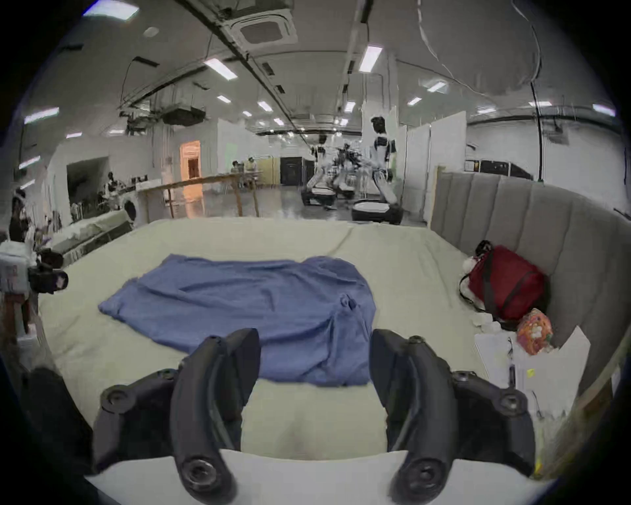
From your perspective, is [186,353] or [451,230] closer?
[186,353]

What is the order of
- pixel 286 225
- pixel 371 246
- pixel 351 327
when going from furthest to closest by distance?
pixel 286 225
pixel 371 246
pixel 351 327

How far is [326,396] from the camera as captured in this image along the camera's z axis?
20.3 cm

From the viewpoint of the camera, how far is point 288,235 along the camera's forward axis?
78.5cm

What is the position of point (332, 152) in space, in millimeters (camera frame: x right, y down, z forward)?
(336, -2035, 3441)

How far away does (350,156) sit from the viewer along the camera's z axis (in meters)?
2.103

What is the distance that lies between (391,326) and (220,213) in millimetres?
4315

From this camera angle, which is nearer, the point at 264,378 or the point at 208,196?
the point at 264,378

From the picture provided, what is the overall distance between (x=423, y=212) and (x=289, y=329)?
3.337 meters

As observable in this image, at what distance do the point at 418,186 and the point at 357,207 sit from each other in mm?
1614

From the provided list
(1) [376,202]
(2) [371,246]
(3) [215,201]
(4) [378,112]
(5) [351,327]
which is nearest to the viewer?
(5) [351,327]

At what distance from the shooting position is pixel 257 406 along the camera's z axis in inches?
7.17

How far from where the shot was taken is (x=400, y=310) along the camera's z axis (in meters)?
0.364

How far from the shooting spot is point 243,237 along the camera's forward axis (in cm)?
76.2

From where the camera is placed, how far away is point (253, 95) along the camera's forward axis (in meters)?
5.223

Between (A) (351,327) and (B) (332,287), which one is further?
(B) (332,287)

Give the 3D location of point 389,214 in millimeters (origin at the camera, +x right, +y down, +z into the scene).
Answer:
(962, -493, 2273)

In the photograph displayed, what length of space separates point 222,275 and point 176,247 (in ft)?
1.311

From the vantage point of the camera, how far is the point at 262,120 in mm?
6566

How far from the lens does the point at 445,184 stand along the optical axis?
775 mm

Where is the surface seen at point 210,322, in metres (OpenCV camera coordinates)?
(-0.203, 0.135, 0.307)

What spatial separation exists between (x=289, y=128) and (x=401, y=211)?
6.965 meters

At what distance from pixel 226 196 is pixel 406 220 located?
18.930 feet
